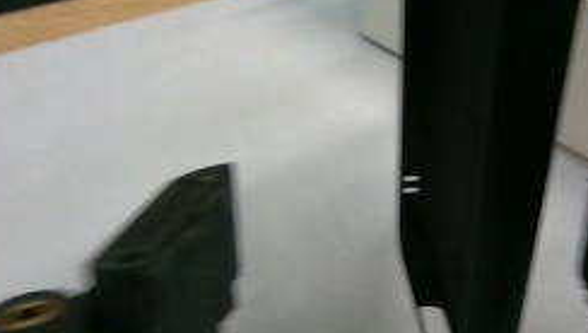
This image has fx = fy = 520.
Comparing pixel 292,8 with pixel 66,119, the nearer to the camera is pixel 66,119.
The camera sees pixel 174,162 at a depth of 30.1 centimeters.
The z-distance from the camera to pixel 401,271 is 24.6 centimeters.
Pixel 116,44 appears at a camera distance of 39.5 centimeters.
